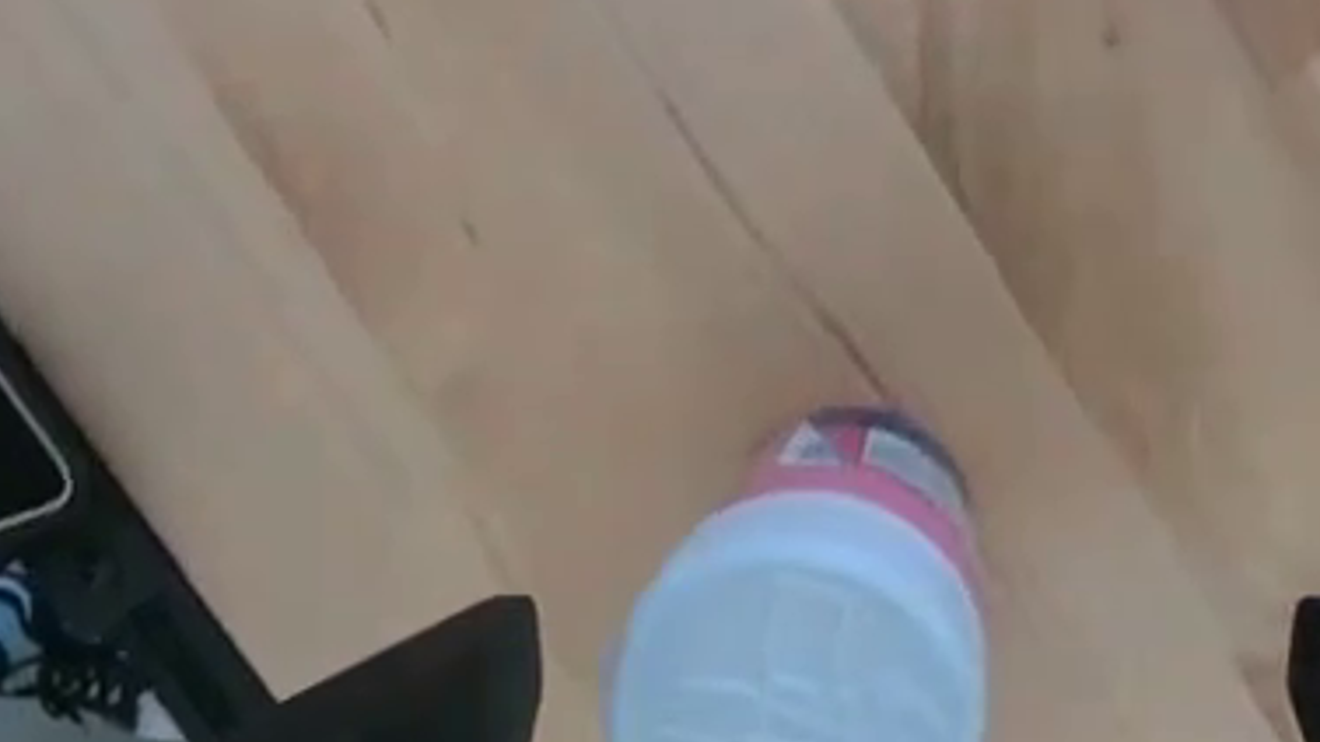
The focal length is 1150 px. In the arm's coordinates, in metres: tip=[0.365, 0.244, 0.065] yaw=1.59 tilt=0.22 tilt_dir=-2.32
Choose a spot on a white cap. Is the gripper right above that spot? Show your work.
White cap: pixel (800, 687)
Going straight down, the gripper lands at: (929, 638)
Gap right in the image ≈ -0.012 m
Gap up in the image ≈ -0.005 m
Image right, in the arm's axes = (cos(yaw), sin(yaw)) = (cos(1.59), sin(1.59)) = (-0.019, 1.000)
Image up, in the arm's axes = (-sin(yaw), cos(yaw)) = (-1.000, -0.019)
Move = gap right × image right + gap up × image up = -0.012 × (-0.019, 1.000) + (-0.005) × (-1.000, -0.019) = (0.005, -0.012) m
New position = tip + move = (0.365, 0.244) + (0.005, -0.012) = (0.370, 0.232) m
Length of the move = √(0.005² + (-0.012)²) = 0.013 m
Lined up (within 0.02 m)? 0.013 < 0.02, so yes
